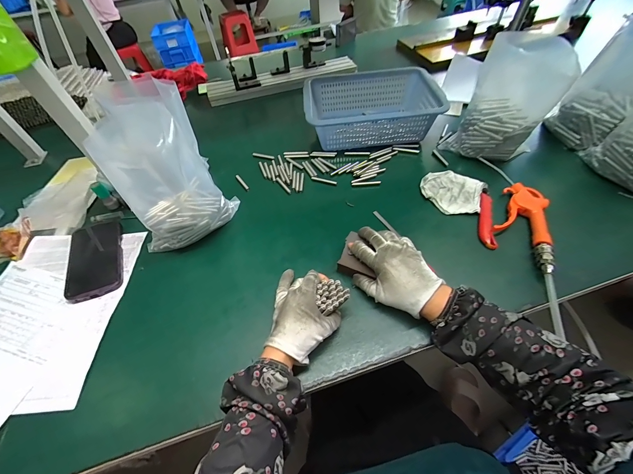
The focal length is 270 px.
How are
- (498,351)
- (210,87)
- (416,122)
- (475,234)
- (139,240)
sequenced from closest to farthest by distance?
1. (498,351)
2. (475,234)
3. (139,240)
4. (416,122)
5. (210,87)

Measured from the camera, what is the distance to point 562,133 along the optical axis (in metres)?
0.610

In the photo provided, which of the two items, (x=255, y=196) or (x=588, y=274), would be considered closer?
(x=255, y=196)

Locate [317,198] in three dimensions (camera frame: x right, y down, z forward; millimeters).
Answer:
(2, -79, 551)

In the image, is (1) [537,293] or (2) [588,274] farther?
(2) [588,274]

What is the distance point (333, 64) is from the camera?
0.934 metres

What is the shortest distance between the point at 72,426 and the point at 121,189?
310 millimetres

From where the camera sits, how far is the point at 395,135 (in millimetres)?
633

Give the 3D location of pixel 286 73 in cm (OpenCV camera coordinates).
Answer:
(-10.3, -55.7, 91.3)

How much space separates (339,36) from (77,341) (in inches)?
50.36

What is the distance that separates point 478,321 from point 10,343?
65.6 centimetres

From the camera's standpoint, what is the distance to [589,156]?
56.7 cm

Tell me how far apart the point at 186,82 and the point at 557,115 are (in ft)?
3.518

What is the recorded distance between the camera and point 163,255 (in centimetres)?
49.3

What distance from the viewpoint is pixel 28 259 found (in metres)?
0.489

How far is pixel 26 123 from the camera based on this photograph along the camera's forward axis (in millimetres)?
718

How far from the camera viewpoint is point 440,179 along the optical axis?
53.1cm

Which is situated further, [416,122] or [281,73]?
[281,73]

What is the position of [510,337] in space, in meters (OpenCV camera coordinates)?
(0.224, 0.116, 0.310)

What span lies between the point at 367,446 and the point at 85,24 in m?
1.022

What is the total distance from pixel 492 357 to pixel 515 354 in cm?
2.3

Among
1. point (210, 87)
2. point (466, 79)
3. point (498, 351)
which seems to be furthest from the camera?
point (210, 87)

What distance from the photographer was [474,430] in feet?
2.799
